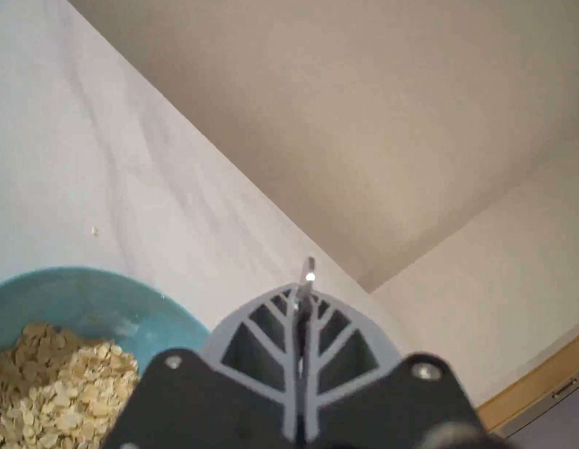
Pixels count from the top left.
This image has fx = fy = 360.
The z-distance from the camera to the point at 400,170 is 116.3 centimetres.
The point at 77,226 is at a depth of 28.8 centimetres.
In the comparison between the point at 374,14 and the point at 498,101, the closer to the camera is the point at 374,14.
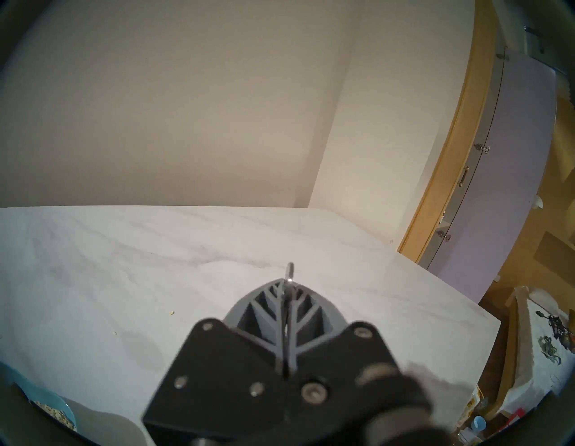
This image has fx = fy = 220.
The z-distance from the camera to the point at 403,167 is 90.2 centimetres.
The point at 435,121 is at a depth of 77.6 centimetres.
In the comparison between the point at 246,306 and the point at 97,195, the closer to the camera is the point at 246,306.
